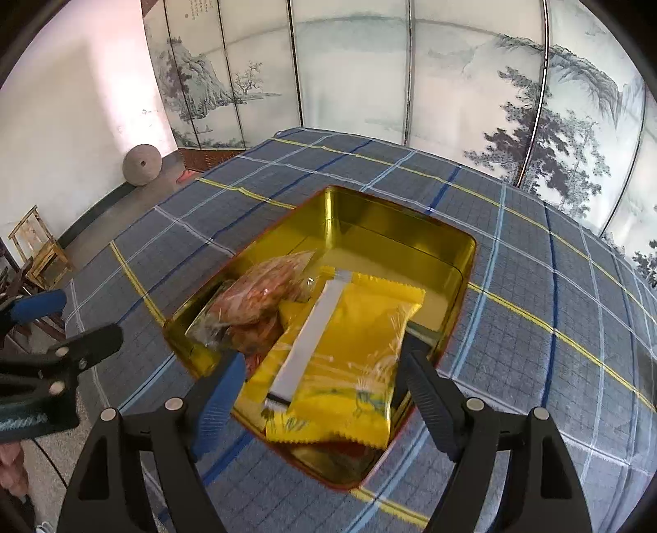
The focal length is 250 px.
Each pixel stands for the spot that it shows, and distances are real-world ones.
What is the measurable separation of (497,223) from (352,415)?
13.56 inches

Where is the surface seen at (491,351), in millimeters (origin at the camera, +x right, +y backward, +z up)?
(149, -183, -61)

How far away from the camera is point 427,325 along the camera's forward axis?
0.208 meters

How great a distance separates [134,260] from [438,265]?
0.400m

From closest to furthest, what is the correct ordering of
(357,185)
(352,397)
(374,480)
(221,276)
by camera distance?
(352,397), (374,480), (221,276), (357,185)

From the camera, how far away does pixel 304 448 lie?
14.0 centimetres

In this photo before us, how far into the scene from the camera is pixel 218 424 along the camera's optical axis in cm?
7.5

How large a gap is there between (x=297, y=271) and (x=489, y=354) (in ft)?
0.597

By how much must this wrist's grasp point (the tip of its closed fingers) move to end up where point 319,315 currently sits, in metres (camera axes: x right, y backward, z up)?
(-0.004, -0.009, 0.019)

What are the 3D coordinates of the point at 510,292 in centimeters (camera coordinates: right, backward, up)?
(20.4, -22.1, -1.0)

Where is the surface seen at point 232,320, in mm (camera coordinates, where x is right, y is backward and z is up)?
(-58, -151, -23)

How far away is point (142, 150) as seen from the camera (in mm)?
1862

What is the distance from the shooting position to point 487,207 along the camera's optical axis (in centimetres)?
32.6

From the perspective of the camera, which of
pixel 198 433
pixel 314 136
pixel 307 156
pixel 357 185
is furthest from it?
pixel 314 136

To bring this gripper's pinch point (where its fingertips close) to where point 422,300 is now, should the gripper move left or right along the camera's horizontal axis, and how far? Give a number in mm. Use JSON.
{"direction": "right", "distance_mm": 60}

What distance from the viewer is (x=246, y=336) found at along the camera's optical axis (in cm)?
16.0

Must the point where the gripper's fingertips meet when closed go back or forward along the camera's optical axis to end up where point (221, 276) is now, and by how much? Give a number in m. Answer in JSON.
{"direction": "forward", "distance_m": 0.068}

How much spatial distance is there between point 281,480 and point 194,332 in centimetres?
12.6

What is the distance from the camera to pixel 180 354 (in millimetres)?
166

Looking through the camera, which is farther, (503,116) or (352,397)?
(503,116)

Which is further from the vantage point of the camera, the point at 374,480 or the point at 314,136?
the point at 314,136

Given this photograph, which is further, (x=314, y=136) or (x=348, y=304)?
(x=314, y=136)

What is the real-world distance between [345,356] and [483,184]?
0.445 m

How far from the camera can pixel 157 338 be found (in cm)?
20.8

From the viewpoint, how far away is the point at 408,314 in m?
0.136

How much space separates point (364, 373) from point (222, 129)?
171.4 cm

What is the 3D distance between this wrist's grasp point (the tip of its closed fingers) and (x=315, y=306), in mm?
27
